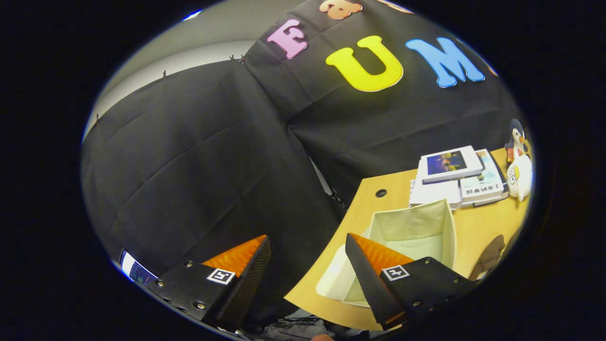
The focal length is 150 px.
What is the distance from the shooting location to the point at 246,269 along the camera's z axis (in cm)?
7.8

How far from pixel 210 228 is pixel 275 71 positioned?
1.056m

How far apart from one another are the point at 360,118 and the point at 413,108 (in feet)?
0.948

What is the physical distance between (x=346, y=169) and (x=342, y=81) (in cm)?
61.6

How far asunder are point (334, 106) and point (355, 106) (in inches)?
4.70

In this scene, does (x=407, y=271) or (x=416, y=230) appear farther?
(x=416, y=230)

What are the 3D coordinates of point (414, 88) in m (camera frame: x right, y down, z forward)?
(0.473, -0.445, 0.446)

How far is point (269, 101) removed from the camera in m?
0.851

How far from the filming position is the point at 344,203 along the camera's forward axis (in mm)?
1236

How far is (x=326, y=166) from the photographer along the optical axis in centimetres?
105.7

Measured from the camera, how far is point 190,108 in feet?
1.694

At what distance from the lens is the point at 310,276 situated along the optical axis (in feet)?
1.561

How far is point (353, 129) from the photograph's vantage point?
77.9 cm

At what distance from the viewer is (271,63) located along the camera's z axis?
27.73 inches

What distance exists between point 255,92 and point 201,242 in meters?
0.969

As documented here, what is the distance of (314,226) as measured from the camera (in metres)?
0.969

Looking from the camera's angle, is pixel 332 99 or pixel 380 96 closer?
pixel 380 96

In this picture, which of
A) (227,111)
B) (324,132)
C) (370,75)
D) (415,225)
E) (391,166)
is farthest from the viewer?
(324,132)

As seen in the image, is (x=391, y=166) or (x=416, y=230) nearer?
(x=416, y=230)

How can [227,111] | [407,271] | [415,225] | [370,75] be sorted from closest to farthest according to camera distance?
[407,271], [415,225], [370,75], [227,111]

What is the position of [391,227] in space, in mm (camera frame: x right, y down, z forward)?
(231, 159, 360)

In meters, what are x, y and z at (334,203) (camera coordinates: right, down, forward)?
(0.201, 0.237, 1.146)

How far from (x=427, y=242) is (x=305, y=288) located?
17.82 inches
